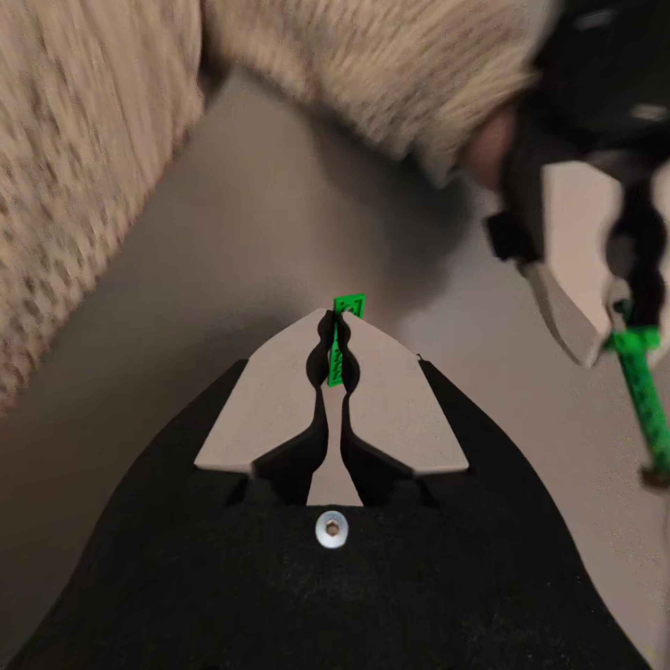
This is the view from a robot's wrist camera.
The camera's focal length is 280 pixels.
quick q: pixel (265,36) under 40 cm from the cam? yes
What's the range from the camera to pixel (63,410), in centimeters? 15.0 cm
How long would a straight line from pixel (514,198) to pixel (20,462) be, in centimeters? 27.2 cm
